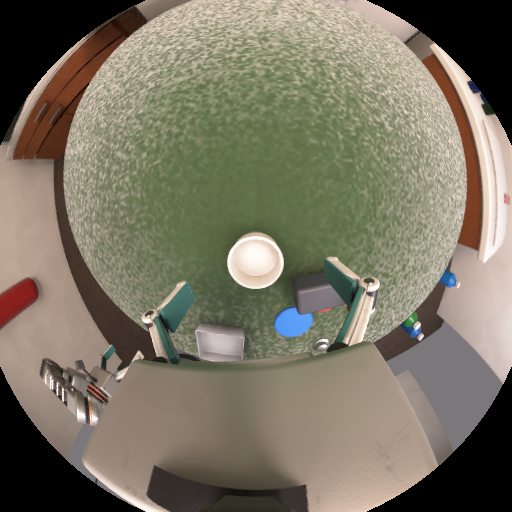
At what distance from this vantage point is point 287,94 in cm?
24.3

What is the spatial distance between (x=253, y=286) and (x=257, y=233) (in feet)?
0.342

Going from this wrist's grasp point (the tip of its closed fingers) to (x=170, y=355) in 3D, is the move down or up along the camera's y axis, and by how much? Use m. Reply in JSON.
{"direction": "down", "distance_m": 0.029}

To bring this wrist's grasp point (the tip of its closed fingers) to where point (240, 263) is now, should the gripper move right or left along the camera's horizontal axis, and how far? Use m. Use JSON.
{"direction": "left", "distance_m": 0.034}

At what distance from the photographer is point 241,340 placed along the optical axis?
17.21 inches

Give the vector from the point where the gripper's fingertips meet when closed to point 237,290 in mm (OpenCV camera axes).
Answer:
(-44, 56, 218)

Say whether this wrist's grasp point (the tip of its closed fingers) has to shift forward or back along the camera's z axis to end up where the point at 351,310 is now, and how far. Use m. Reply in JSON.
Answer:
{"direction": "back", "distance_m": 0.089}

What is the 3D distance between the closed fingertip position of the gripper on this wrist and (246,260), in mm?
192

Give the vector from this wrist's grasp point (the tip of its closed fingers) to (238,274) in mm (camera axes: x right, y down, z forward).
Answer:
(-36, 12, 169)

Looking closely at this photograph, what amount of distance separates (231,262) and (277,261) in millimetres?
98

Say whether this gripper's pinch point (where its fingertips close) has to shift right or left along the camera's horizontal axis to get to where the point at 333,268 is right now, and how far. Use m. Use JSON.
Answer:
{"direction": "right", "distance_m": 0.069}

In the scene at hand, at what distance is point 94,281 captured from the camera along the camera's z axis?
4.316ft

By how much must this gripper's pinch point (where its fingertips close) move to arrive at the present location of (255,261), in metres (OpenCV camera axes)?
(-0.001, -0.013, 0.191)

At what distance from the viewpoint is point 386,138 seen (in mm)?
258

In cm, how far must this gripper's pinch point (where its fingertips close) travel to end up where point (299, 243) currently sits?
20.9

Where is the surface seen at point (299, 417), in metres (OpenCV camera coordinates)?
(0.011, 0.039, 0.026)

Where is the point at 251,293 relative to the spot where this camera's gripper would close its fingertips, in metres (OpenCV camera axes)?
(-0.011, 0.063, 0.219)

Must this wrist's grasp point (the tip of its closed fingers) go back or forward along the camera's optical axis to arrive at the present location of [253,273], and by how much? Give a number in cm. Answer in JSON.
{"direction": "forward", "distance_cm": 20.0}

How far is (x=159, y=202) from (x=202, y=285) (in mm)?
222

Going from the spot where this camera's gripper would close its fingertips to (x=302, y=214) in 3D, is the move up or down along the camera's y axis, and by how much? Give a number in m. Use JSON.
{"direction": "up", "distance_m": 0.111}
